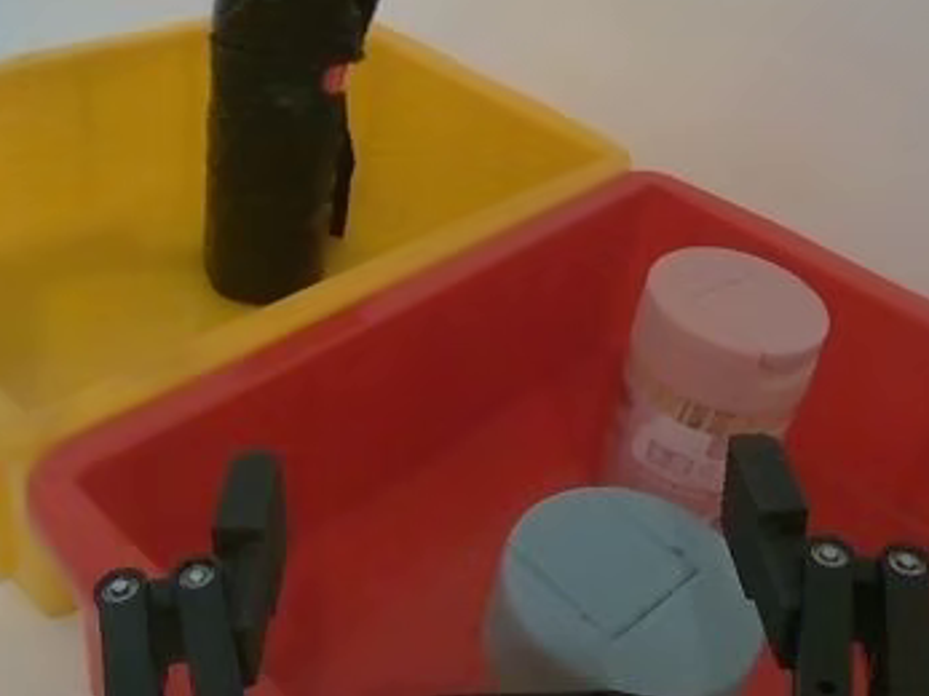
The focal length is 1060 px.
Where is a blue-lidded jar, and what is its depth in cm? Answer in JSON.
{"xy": [609, 579], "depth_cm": 19.3}
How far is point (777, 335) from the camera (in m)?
0.27
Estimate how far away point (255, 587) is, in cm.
14.9
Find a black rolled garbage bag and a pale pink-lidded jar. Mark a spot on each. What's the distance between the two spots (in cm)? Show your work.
Black rolled garbage bag: at (287, 60), depth ≈ 33.5 cm
Pale pink-lidded jar: at (716, 365), depth ≈ 27.0 cm
Gap across the image ≈ 15.0 cm
Depth gap = 33.5 − 27.0 = 6.5 cm
Distance = √(gap across the image² + depth gap²) = √(15.0² + 6.5²) = 16.3 cm
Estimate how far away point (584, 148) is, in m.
0.38
